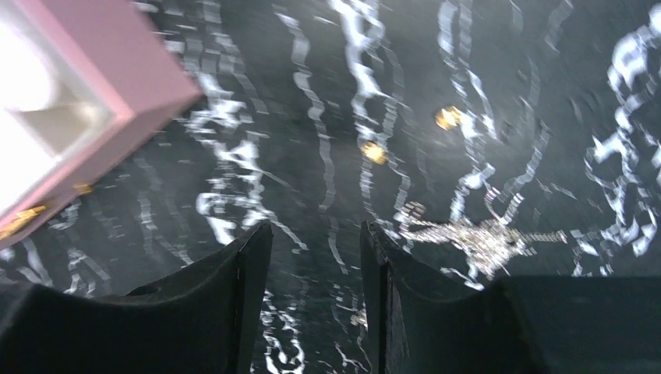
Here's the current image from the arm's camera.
The camera sees the point at (x=55, y=139) at a depth of 0.173 metres.
The camera is separated from the point at (x=462, y=131) by 0.220 metres.
Of the point at (x=143, y=94) and the point at (x=210, y=63), the one nearer the lens is the point at (x=143, y=94).
